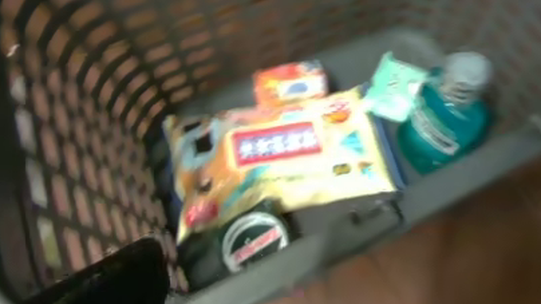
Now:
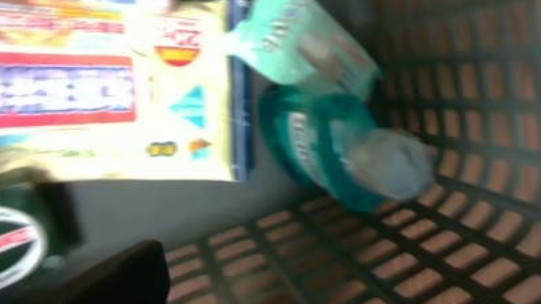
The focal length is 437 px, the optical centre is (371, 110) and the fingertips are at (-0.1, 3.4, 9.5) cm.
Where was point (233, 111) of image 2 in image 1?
[380, 143]
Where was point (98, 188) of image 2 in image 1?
[309, 211]
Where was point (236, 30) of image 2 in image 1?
[367, 95]
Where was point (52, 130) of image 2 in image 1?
[280, 161]
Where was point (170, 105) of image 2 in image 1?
[340, 142]
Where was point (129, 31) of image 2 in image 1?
[307, 109]
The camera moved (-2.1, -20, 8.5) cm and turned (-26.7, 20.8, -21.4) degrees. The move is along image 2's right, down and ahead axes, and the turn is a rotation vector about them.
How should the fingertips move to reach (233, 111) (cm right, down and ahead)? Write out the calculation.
Same point in image 1: (380, 143)
Lens distortion: small
Corrected for the turn = (380, 143) rotated by (26.7, -20.8, 21.4) degrees = (238, -104)
Shift in y = -104 − 111 = -215 px
Pixels from centre = -104 − 110 = -214 px
Depth = (focal length × move down − pixels from centre × move ahead) / shift = (437 × (-20) − (-214) × 8.5) / (-215) = (-8740 − (-1819)) / (-215) = -6921 / (-215) = 32.2 cm
Right of the camera = (x − centre x) × depth / focal length = (233 − 371) × 32.2 / 437 = -10.2 cm
Down from the camera = (y − centre y) × depth / focal length = (111 − 110) × 32.2 / 437 = 0.1 cm
From the fingertips = (right, down, depth) − fingertips = (-10.2, 0.1, 32.2) − (-0.1, 3.4, 9.5) = (-10.1, -3.3, 22.7) cm
Is that point where the fingertips would close? no
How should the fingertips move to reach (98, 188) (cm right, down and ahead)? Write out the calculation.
Same point in image 1: (309, 211)
Lens distortion: small
Corrected for the turn = (309, 211) rotated by (26.7, -20.8, 21.4) degrees = (130, -63)
Shift in y = -63 − 188 = -251 px
Pixels from centre = -63 − 110 = -173 px
Depth = (focal length × move down − pixels from centre × move ahead) / shift = (437 × (-20) − (-173) × 8.5) / (-251) = (-8740 − (-1470.5)) / (-251) = -7269.5 / (-251) = 29.0 cm
Right of the camera ≈ -18.4 cm
Down from the camera ≈ 5.2 cm
From the fingertips = (right, down, depth) − fingertips = (-18.4, 5.2, 29.0) − (-0.1, 3.4, 9.5) = (-18.3, 1.8, 19.5) cm
Is that point where the fingertips would close? no
